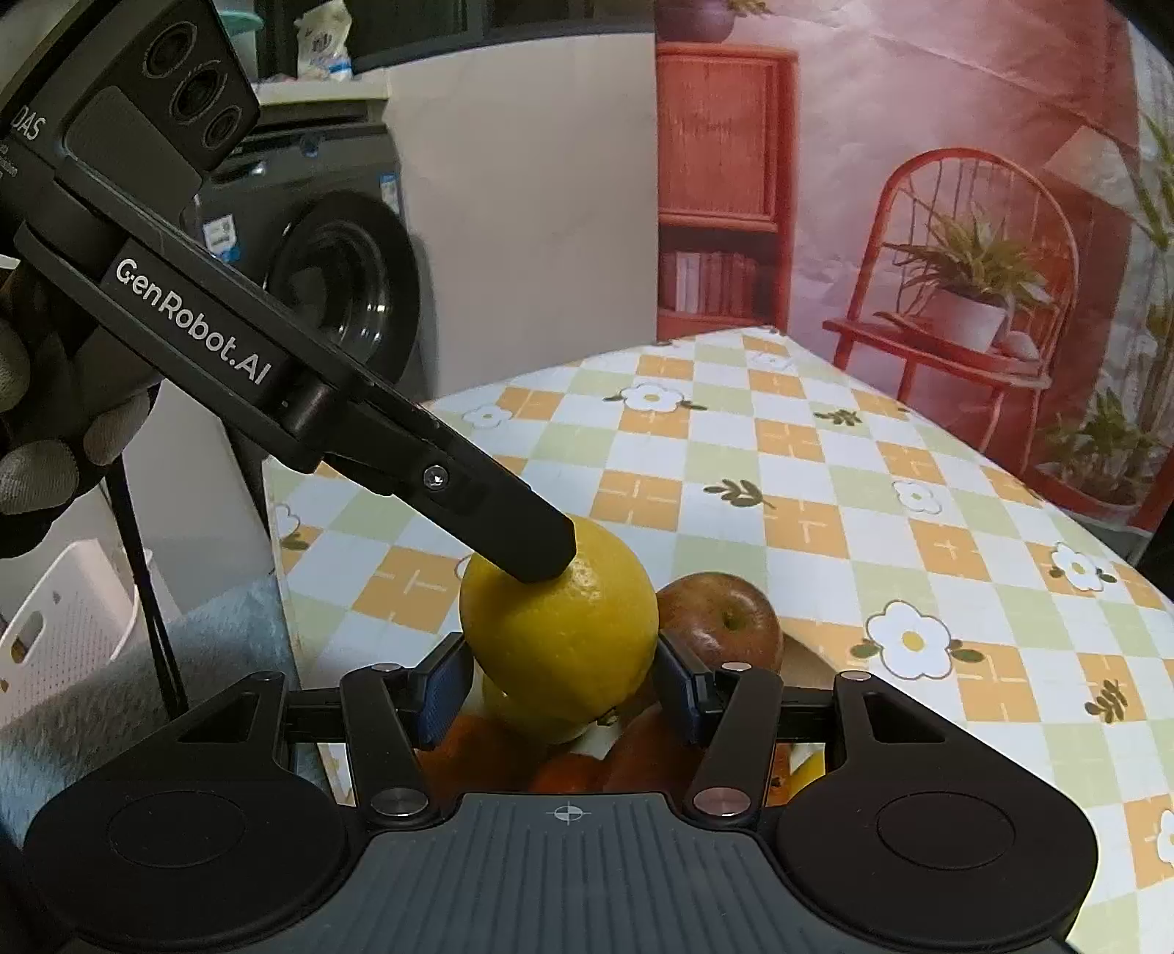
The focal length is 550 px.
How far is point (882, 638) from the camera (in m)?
0.247
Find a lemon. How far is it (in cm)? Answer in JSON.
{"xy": [569, 647], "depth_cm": 12.0}
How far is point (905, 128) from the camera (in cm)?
51.9
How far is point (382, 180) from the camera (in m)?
1.005
